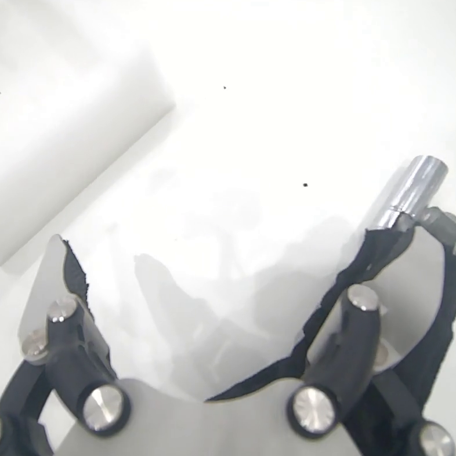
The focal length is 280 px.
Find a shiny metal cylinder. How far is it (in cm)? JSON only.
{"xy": [420, 181], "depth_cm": 13.9}
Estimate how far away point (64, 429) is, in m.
0.148
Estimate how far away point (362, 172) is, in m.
0.155
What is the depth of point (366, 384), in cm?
6.6
